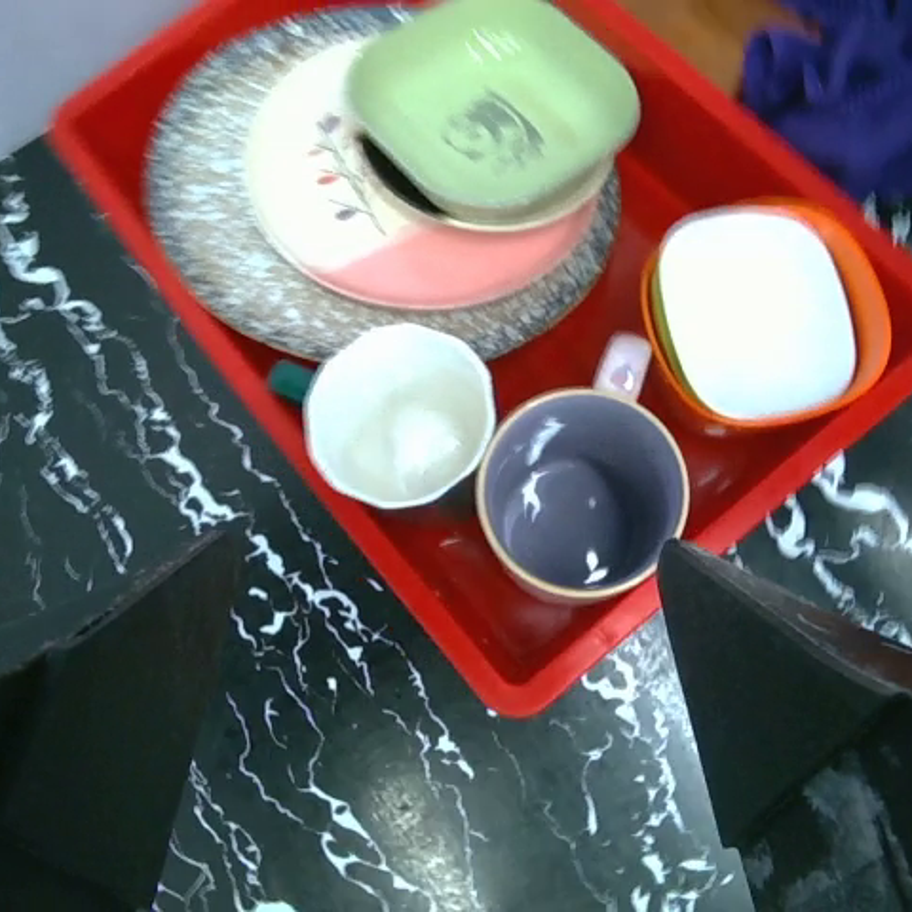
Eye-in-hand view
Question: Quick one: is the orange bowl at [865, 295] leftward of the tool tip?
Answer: no

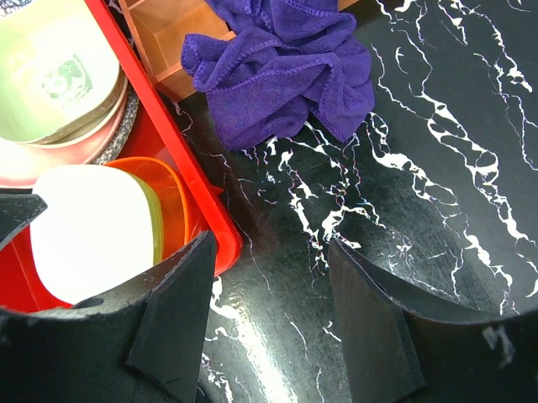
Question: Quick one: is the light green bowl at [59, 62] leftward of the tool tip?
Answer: yes

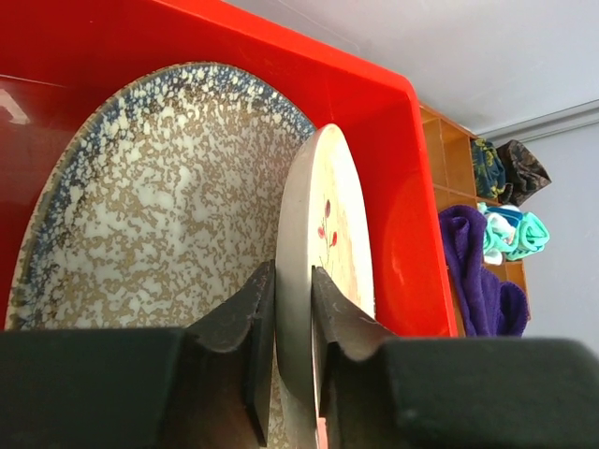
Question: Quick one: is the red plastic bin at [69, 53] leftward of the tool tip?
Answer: yes

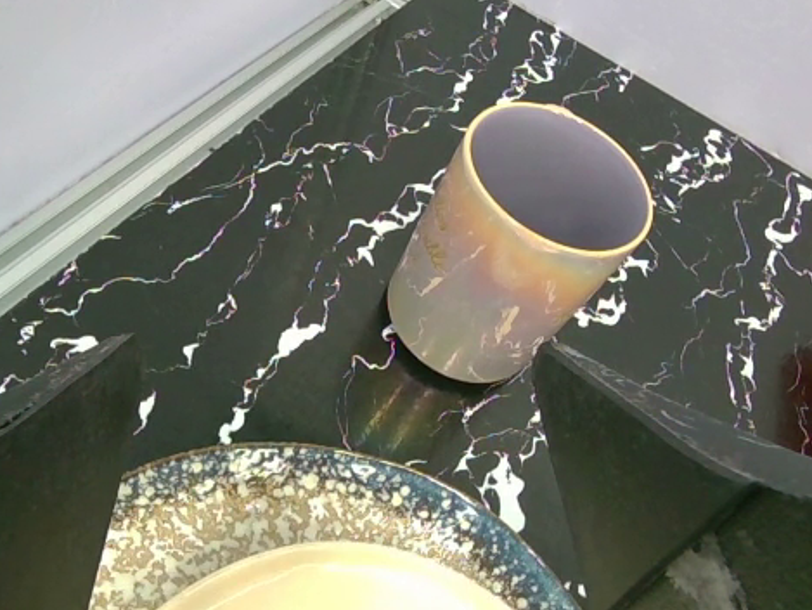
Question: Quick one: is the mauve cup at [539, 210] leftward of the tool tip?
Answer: no

